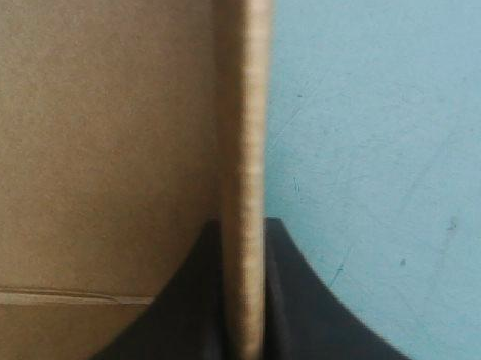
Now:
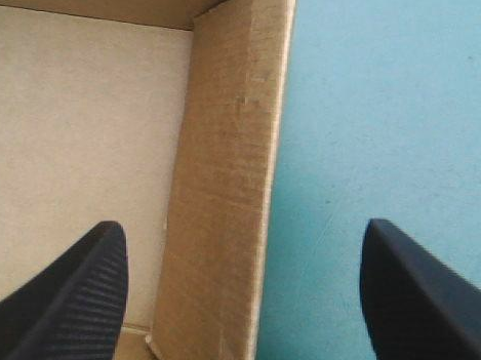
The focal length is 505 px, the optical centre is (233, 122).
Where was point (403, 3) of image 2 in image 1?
out of view
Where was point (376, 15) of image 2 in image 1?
out of view
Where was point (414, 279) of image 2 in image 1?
on the gripper
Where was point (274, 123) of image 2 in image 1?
moved
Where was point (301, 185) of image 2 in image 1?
[278, 77]
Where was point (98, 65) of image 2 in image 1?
out of view
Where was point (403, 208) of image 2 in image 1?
[365, 113]
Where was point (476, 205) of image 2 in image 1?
[430, 122]
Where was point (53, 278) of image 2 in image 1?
on the gripper
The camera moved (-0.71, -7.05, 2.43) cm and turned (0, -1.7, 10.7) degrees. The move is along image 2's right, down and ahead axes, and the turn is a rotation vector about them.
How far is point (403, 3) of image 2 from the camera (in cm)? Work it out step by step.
Same point in image 1: out of view, so can't triangulate
Depth ≈ 29.9 cm
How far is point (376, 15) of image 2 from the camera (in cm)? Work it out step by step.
Same point in image 1: out of view, so can't triangulate
Depth ≈ 29.9 cm
